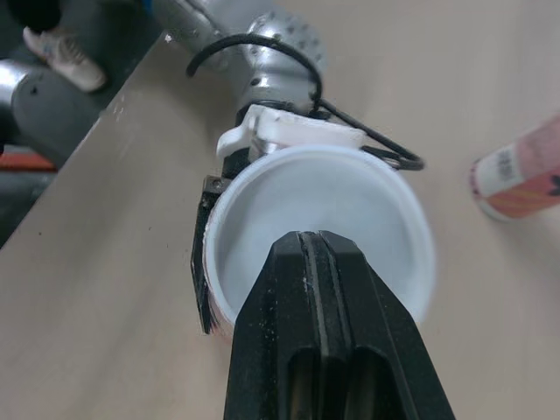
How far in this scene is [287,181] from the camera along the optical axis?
0.340 feet

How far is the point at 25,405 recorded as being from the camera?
6.94 inches

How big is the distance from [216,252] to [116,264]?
0.474 ft

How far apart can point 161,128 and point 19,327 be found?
0.148m

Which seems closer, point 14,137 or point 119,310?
point 119,310

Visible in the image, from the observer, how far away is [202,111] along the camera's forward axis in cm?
25.6

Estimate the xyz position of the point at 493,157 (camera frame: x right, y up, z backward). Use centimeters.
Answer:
(18.4, 4.5, -29.5)

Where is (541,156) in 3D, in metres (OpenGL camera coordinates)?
(0.193, 0.040, -0.251)

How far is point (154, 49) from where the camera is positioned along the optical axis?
10.34 inches

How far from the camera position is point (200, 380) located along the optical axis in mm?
204

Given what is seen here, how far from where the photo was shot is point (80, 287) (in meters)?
0.200

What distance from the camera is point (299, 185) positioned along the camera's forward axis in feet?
0.345

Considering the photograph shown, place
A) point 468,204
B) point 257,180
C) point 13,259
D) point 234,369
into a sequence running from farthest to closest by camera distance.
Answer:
point 468,204 > point 13,259 > point 257,180 > point 234,369

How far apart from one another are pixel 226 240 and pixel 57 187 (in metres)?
0.173

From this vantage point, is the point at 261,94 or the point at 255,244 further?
the point at 261,94

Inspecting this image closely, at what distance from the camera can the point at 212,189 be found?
0.179 meters

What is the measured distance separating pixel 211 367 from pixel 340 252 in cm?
16.8

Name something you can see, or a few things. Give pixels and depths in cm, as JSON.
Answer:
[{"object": "tube", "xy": [262, 176], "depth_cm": 10.0}]
